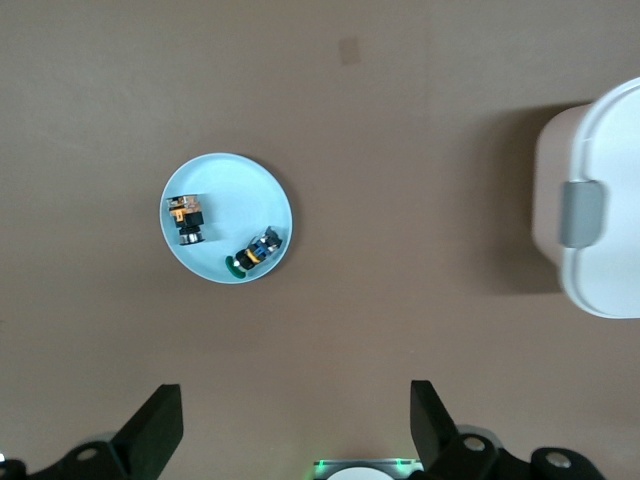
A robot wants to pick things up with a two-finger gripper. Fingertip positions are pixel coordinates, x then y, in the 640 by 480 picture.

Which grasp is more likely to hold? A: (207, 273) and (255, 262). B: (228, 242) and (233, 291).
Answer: B

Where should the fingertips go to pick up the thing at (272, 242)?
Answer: [[242, 238], [273, 275]]

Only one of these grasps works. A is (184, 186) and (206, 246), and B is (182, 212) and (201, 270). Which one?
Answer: A

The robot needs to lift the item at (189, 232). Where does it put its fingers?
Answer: [[170, 220], [212, 210]]

